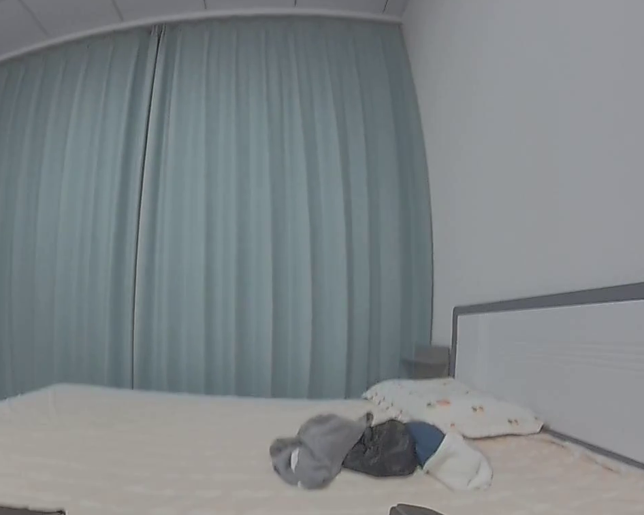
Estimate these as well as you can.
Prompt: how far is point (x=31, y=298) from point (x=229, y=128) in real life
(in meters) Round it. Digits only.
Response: 1.61

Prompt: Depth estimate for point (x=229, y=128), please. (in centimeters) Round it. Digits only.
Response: 210

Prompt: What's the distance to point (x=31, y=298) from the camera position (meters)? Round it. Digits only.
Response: 1.67

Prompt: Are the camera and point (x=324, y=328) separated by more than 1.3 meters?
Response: Yep

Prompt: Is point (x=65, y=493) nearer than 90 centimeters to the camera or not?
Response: Yep

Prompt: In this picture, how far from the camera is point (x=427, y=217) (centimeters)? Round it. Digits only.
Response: 218

